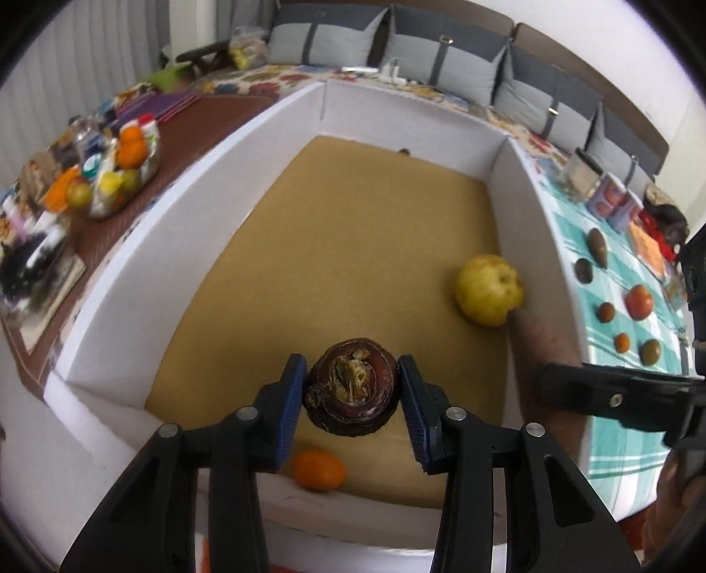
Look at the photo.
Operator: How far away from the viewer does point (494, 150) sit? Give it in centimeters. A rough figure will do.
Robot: around 34cm
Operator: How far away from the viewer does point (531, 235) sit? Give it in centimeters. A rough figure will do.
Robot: around 23cm
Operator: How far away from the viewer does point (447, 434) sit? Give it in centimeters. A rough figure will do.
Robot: around 7cm
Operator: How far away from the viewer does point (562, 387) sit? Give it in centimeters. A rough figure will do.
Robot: around 8cm
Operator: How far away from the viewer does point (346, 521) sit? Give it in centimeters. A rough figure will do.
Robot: around 10cm
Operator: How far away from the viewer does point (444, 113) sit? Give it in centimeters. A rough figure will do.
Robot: around 32cm
